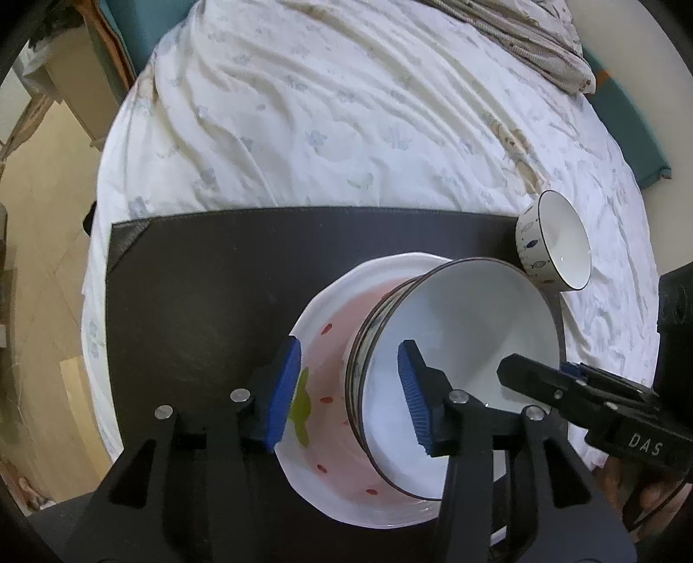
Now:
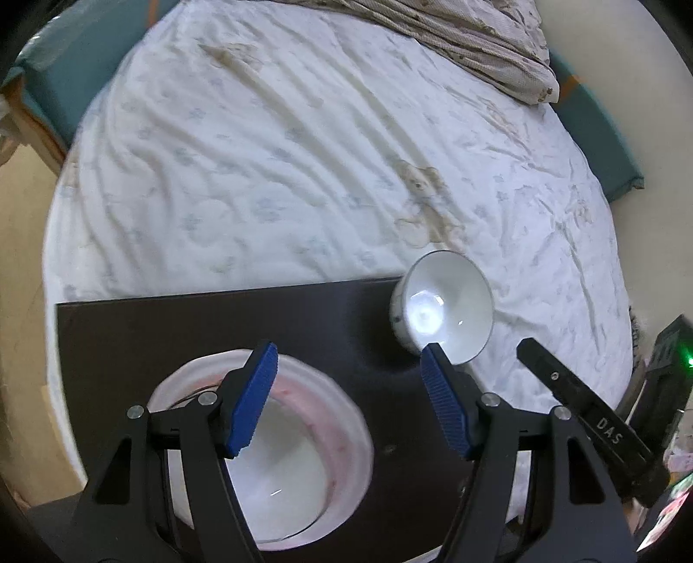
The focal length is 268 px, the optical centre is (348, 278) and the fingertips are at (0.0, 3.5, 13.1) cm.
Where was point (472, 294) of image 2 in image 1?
[569, 236]
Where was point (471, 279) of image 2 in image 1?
[570, 222]
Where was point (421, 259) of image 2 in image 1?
[542, 196]
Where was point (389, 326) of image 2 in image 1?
[517, 254]
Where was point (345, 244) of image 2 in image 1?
[469, 180]
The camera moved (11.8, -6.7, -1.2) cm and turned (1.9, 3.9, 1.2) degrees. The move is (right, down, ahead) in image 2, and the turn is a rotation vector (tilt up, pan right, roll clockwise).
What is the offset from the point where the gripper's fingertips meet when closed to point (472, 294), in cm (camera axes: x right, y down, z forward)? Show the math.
Same point in image 1: (569, 236)
Lens distortion: too large to triangulate
Depth ≈ 27.4 cm
Right of the camera ≈ 13.7 cm
Down from the camera ≈ 1.8 cm
From the fingertips = (right, down, depth) - fingertips = (13.7, 1.8, 27.4) - (0.0, 3.5, 13.1) = (13.7, -1.7, 14.3) cm
Is that point where the fingertips would close? no
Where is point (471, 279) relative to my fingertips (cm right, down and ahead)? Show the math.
Same point in image 1: (570, 222)
Lens distortion: too large to triangulate
Depth ≈ 26.8 cm
Right of the camera ≈ 13.2 cm
Down from the camera ≈ 0.1 cm
From the fingertips = (right, down, depth) - fingertips = (13.2, 0.1, 26.8) - (0.0, 3.5, 13.1) = (13.2, -3.4, 13.7) cm
Is that point where the fingertips would close? no
